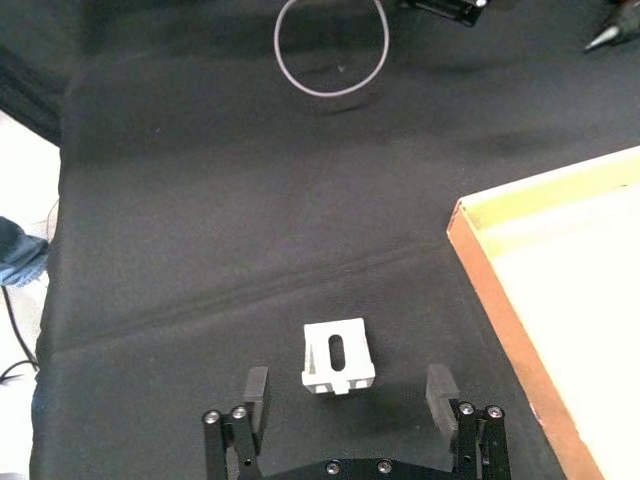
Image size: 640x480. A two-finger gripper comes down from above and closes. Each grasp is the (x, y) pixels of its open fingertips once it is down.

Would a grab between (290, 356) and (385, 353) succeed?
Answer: Yes

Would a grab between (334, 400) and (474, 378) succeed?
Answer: No

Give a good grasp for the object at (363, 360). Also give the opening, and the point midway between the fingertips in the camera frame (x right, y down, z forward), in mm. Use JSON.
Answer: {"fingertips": [[287, 359], [386, 349]], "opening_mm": 56, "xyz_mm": [10, 64, 222]}

